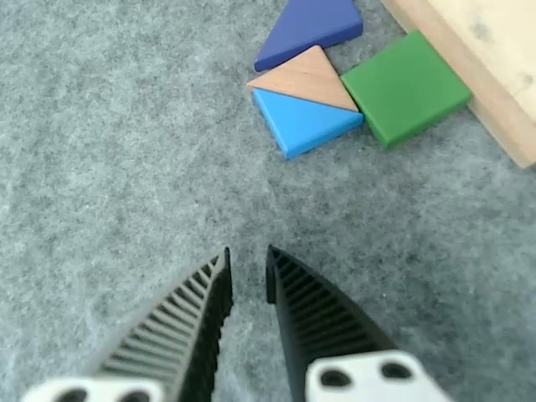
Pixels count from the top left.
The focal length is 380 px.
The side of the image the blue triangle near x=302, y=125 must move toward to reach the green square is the right.
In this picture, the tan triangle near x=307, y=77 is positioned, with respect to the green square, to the left.
